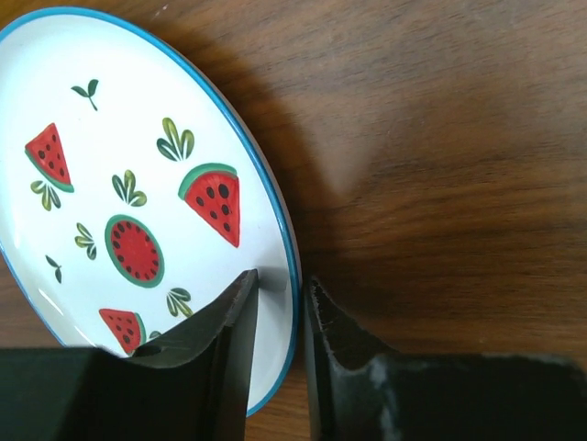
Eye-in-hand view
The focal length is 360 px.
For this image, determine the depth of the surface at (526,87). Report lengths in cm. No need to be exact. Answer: Roughly 10 cm from the viewpoint.
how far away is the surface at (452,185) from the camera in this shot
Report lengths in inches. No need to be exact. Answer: Looks like 4 in.
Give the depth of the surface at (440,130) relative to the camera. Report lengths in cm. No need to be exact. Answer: Its depth is about 11 cm.
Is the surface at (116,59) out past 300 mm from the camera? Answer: no
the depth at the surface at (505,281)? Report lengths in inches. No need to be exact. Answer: 5 in from the camera.
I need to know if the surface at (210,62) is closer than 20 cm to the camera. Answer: yes
